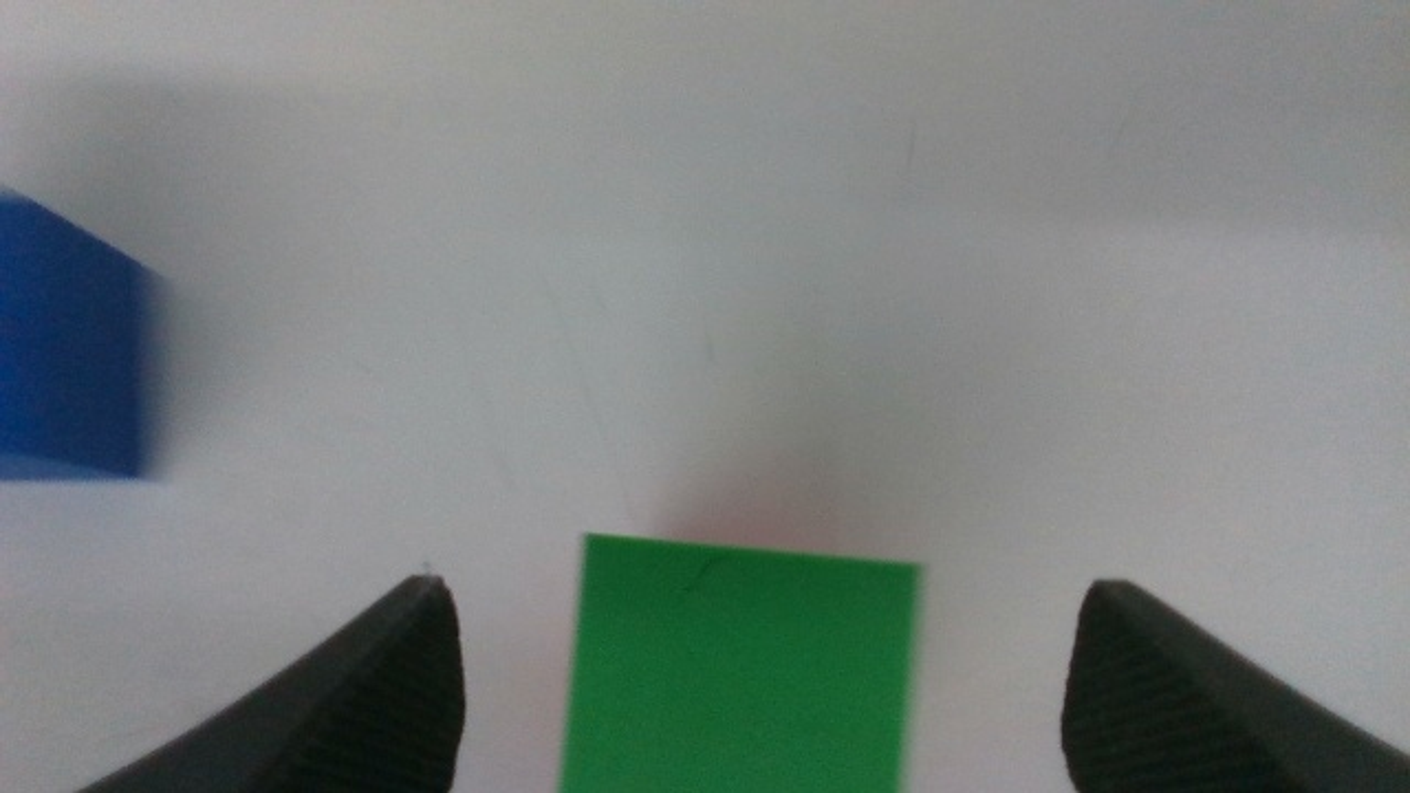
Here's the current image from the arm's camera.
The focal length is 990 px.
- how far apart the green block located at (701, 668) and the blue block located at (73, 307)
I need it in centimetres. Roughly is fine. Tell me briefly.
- 17 cm or so.
